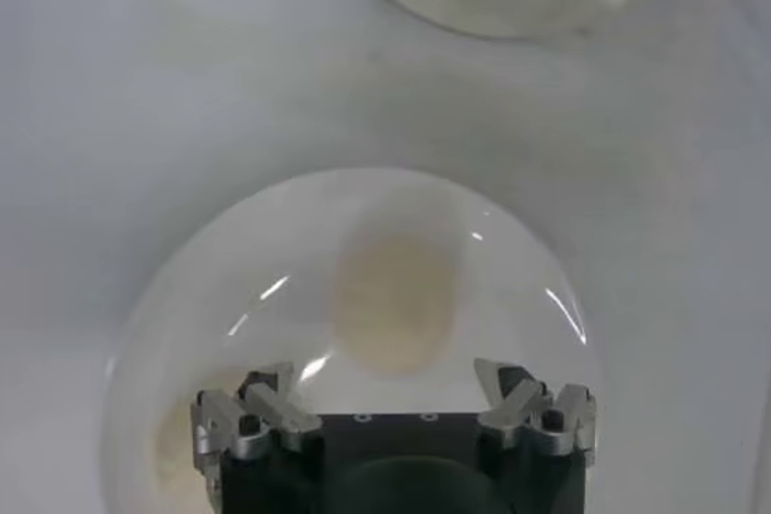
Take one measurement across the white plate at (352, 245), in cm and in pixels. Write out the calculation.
Actual size ≈ 28.3 cm
Opposite edges: (110, 386), (551, 256)
Apparent size = √((551 − 110)² + (386 − 256)²) = 460 px
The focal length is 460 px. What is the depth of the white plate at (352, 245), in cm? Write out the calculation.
Distance from the camera = focal length × actual size / apparent size = 460 × 28.3 / 460 = 28.3 cm
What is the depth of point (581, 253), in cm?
33.1
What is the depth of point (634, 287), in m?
0.342
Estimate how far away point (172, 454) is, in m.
0.267
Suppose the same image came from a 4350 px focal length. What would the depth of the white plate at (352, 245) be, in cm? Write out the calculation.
Distance from the camera = focal length × actual size / apparent size = 4350 × 28.3 / 460 = 267.6 cm
